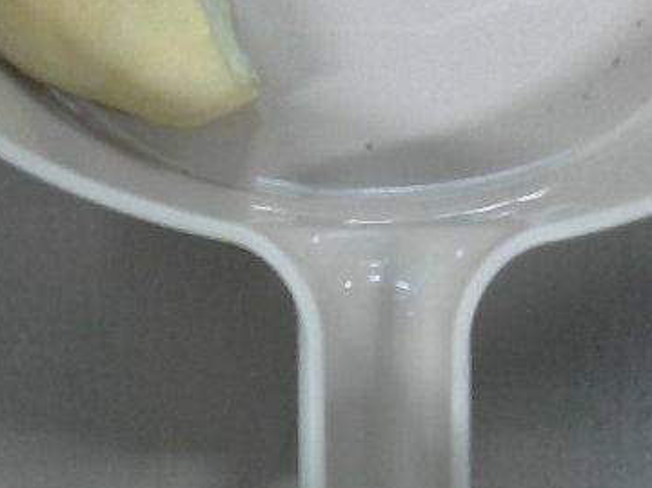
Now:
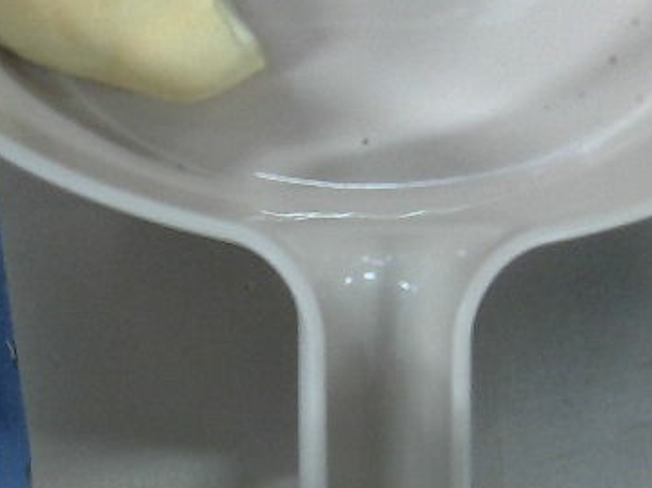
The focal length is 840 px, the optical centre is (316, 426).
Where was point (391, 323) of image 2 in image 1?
moved
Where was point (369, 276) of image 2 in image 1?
moved
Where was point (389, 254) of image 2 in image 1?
moved
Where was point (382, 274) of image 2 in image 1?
moved
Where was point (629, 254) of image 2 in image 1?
out of view
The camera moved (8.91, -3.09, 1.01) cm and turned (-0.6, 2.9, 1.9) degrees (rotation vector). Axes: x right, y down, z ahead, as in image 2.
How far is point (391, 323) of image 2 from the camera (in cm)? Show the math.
In image 1: it moved, so can't triangulate
Depth ≈ 15.2 cm
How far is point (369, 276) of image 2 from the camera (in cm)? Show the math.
In image 1: it moved, so can't triangulate
Depth ≈ 15.3 cm
